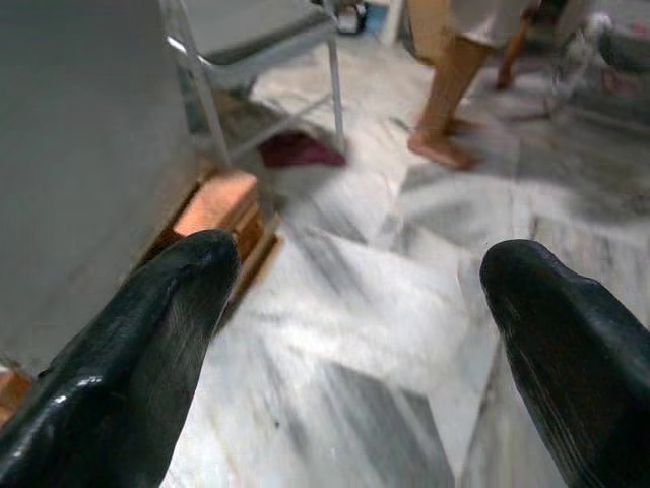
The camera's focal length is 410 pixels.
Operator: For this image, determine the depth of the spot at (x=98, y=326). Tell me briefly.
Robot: It's 6.1 cm away.
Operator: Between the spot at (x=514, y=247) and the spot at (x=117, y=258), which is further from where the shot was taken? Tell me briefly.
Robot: The more distant is the spot at (x=117, y=258).
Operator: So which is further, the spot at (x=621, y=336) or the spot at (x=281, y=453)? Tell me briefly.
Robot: My answer is the spot at (x=281, y=453).
